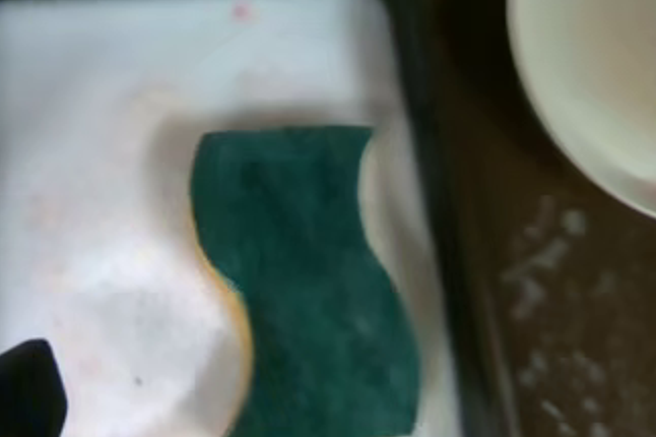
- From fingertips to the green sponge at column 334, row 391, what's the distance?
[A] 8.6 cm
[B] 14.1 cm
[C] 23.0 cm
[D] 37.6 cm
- B
